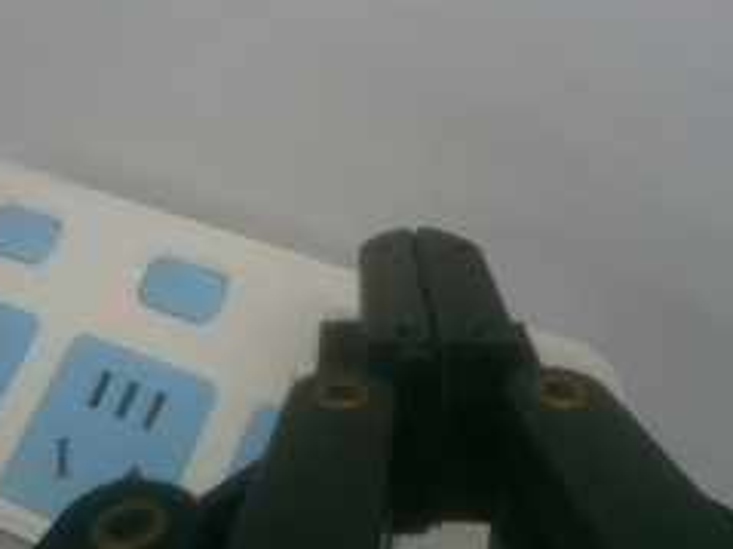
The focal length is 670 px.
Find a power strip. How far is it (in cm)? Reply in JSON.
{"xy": [65, 345], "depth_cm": 13.9}
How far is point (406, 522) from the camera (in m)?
0.081
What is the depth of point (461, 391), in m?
0.081
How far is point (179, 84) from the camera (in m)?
0.199
